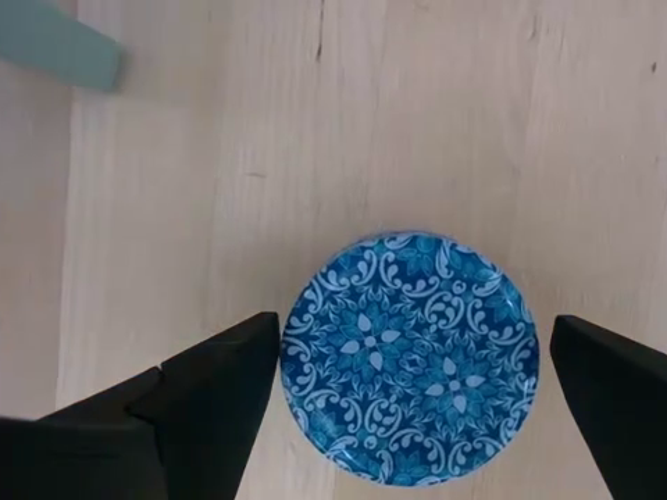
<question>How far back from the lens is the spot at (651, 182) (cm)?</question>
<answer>About 13.3 centimeters.</answer>
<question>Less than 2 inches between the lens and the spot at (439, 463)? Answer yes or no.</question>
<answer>No.</answer>
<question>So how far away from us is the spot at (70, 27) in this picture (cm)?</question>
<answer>Roughly 14.5 centimeters.</answer>
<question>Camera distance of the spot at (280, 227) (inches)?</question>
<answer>5.7 inches, roughly.</answer>
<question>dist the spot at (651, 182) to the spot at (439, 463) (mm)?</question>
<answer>My estimate is 108 millimeters.</answer>
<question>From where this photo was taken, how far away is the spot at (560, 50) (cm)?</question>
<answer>Around 13.3 centimeters.</answer>
